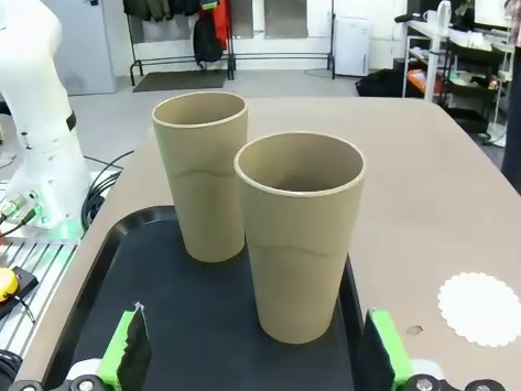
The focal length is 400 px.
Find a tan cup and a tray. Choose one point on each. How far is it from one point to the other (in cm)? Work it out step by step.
Tan cup: pixel (300, 177), depth ≈ 30.1 cm
Tray: pixel (224, 387), depth ≈ 29.0 cm
Gap in the image plane ≈ 17.3 cm
Depth gap = 30.1 − 29.0 = 1.1 cm
Distance = √(gap in the image plane² + depth gap²) = √(17.3² + 1.1²) = 17.3 cm
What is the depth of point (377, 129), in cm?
66.4
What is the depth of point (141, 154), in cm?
62.3
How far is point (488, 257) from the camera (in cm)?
39.1
